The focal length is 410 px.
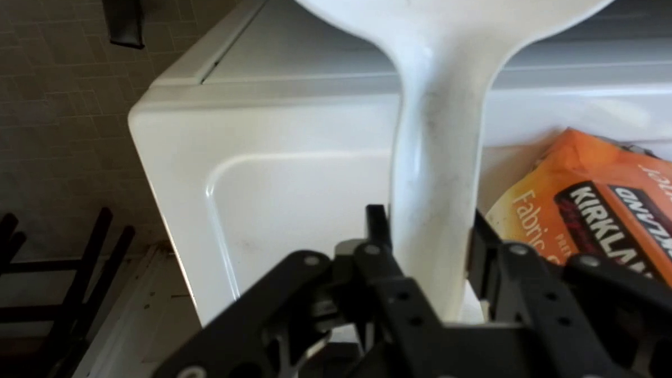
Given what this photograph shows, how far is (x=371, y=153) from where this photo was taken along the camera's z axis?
0.270 metres

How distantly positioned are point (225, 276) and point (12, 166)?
144.1 centimetres

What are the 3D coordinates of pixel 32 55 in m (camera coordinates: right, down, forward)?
(-0.854, -0.375, 1.178)

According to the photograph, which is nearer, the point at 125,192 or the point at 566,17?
the point at 566,17

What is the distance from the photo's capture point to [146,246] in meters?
1.563

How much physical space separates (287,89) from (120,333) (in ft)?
4.294

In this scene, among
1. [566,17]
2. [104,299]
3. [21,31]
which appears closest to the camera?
[566,17]

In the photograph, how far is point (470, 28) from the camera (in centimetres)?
14.4

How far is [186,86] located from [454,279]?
21.6 centimetres

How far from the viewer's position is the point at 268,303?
0.101 meters

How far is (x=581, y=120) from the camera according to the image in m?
0.254

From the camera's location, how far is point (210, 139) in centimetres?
26.3

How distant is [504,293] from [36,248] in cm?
186.7

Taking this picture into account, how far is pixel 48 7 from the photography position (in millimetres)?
1100

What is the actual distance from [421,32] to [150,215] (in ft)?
4.976

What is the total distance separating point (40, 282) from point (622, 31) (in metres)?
1.635

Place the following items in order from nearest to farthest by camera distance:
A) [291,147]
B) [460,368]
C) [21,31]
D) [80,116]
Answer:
[460,368], [291,147], [21,31], [80,116]

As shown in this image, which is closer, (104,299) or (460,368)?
(460,368)

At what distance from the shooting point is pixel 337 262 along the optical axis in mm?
128

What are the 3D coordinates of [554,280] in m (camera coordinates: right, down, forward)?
(0.055, 0.023, 0.103)

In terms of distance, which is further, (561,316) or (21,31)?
(21,31)

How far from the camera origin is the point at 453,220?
15.7 cm

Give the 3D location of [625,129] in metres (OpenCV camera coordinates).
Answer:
(0.183, -0.038, 0.257)
